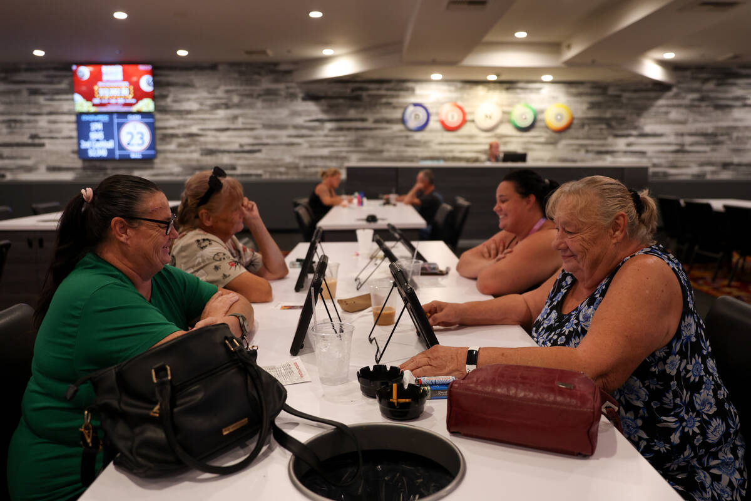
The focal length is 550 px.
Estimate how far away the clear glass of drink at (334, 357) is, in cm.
142.4
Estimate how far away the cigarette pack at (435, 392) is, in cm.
134.8
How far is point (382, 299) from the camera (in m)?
1.963
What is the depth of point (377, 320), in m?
1.705
